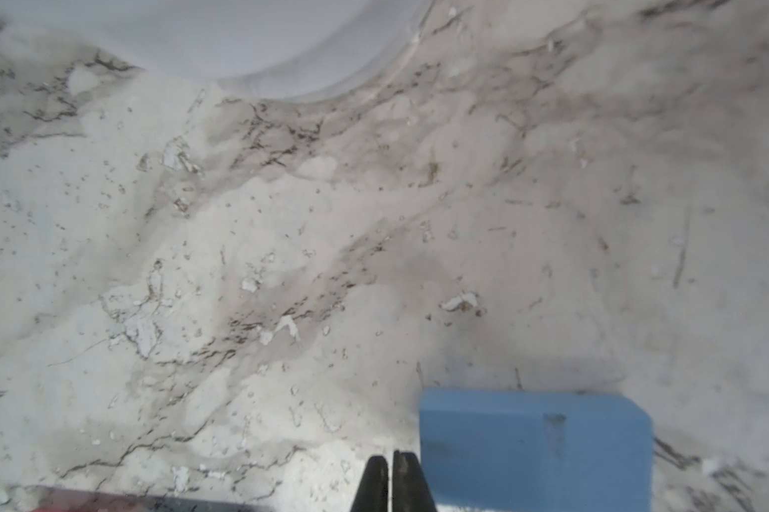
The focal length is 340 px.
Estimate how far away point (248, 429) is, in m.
0.128
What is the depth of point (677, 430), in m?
0.097
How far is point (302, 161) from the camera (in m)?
0.114
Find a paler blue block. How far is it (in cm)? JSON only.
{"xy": [541, 454], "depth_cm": 9.2}
